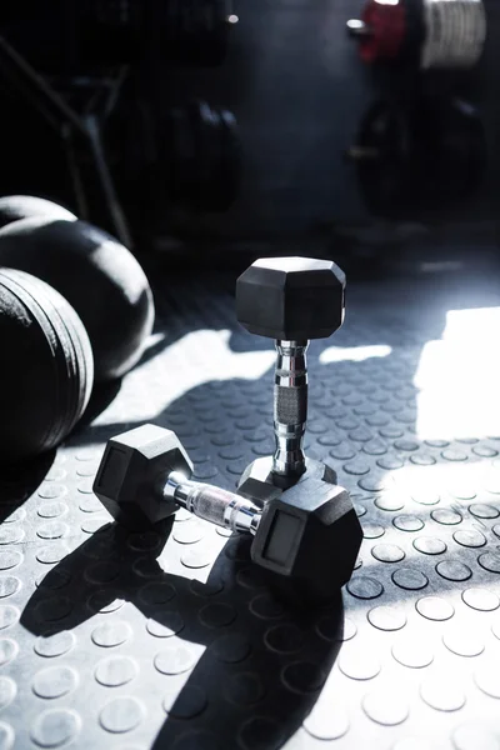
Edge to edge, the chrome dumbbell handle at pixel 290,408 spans thirty-one millimetres.
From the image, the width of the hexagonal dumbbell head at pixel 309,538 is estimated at one hundred fifteen millimetres.
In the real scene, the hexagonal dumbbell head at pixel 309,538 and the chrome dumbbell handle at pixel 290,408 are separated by one hundred forty-nine millimetres, point to point.
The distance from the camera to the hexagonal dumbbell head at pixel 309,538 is nine hundred forty-three millimetres.
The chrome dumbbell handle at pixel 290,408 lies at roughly one thousand forty-three millimetres from the camera.
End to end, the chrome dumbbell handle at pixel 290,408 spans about one hundred twenty-nine millimetres.
